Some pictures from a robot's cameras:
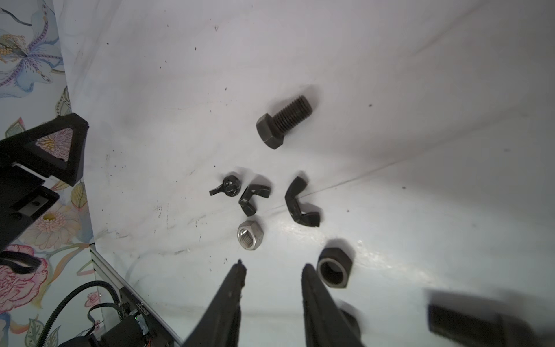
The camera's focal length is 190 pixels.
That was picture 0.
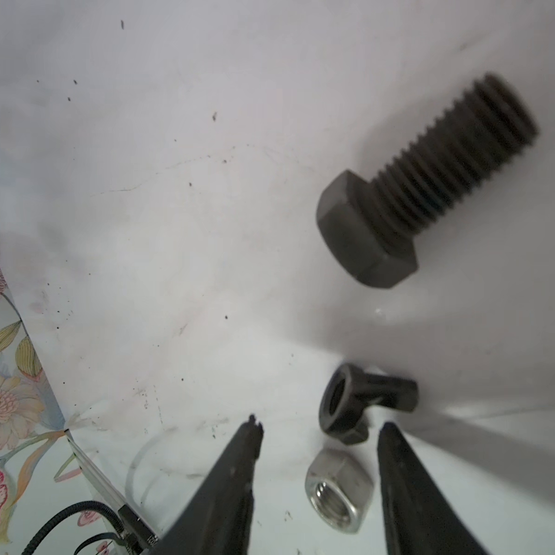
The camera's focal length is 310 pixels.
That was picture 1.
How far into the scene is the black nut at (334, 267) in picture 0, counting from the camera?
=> That's 14.3 centimetres.
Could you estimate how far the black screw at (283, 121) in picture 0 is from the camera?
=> 14.0 centimetres or so.
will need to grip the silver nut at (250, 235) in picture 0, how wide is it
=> It measures about 2.6 centimetres.
